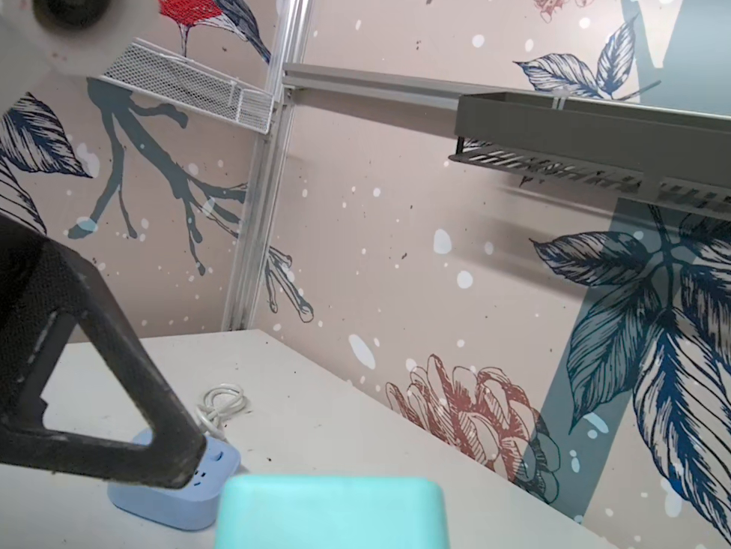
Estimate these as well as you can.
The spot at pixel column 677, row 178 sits 43.4 cm from the camera.
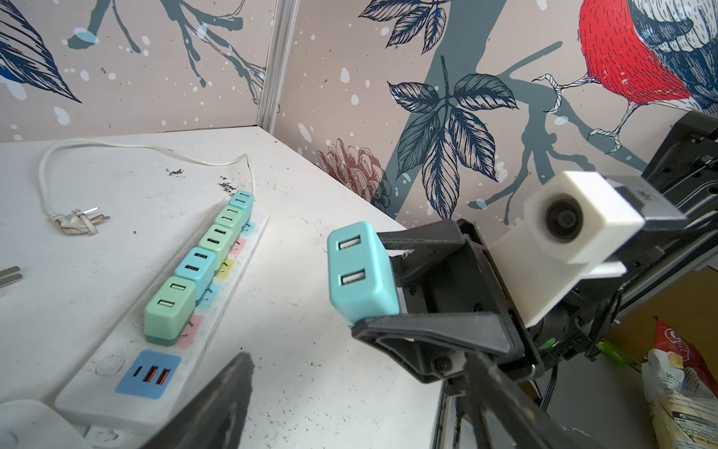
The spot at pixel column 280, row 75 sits 75.2 cm from the camera.
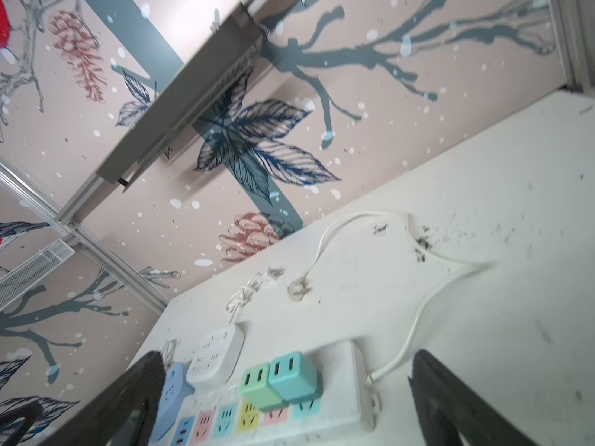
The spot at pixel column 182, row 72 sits 37.2 cm from the camera.
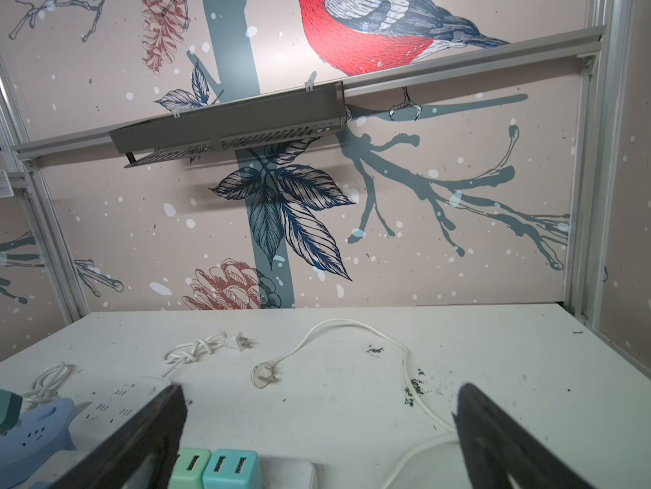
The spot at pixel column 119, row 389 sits 39.6 cm from the camera.
